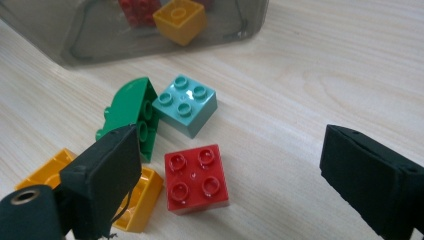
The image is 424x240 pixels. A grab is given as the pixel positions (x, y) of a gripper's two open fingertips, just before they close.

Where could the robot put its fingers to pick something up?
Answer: [[167, 145], [236, 230]]

